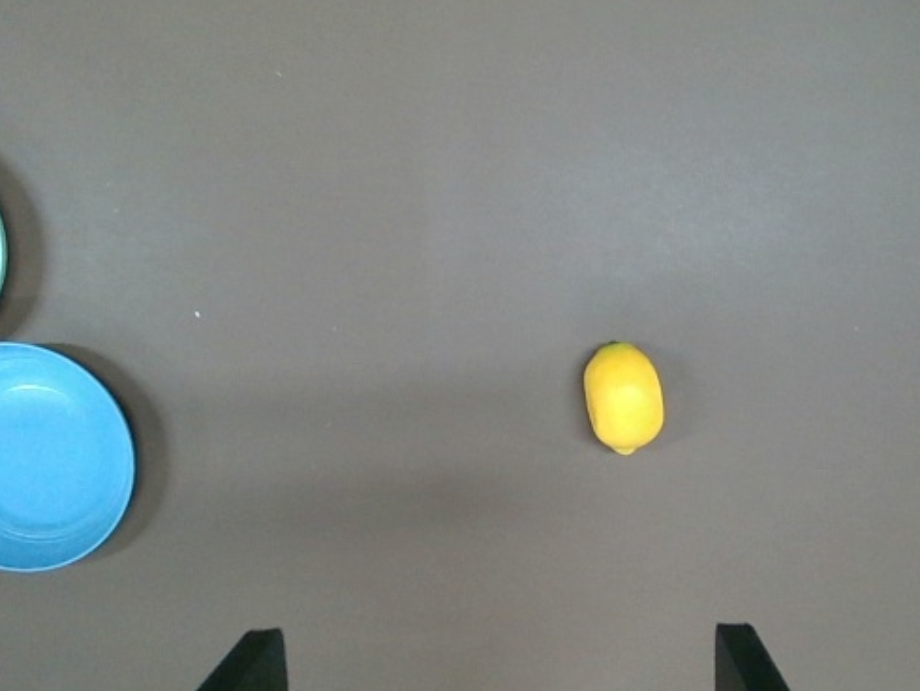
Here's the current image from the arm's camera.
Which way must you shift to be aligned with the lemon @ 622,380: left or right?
right
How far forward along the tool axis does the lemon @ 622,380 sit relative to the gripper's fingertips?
39.7 cm
